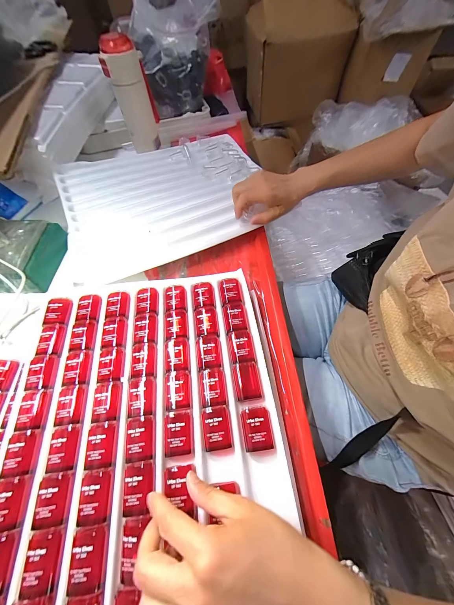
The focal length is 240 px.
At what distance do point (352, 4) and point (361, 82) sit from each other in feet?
0.909

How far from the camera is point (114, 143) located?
0.609 meters

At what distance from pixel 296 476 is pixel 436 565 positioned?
473mm

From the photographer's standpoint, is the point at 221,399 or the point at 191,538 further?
the point at 221,399

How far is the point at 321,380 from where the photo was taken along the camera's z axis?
1.224 ft

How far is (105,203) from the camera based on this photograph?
1.454 feet

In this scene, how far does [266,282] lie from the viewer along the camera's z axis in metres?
0.402

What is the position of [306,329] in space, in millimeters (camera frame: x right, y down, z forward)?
(144, 49, 427)

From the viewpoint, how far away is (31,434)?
0.847ft

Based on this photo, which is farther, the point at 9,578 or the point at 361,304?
the point at 361,304

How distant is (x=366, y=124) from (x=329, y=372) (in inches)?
37.52

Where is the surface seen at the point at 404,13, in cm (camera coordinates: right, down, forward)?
(71.7, -116.7, 95.7)

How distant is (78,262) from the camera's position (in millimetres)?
406

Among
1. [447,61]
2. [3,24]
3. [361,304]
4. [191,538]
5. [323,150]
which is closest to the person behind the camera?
[191,538]

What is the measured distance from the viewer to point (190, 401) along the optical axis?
28.0 centimetres

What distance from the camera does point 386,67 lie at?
1.097 m

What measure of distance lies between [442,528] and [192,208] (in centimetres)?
76.5

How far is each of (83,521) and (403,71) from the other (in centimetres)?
186.7

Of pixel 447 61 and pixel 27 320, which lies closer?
pixel 27 320

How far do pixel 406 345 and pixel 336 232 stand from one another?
505mm

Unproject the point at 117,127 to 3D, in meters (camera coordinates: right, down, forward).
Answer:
(-0.270, -0.432, 0.584)

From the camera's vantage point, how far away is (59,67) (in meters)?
0.559

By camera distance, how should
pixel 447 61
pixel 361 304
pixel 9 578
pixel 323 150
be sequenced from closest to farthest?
pixel 9 578 < pixel 361 304 < pixel 323 150 < pixel 447 61
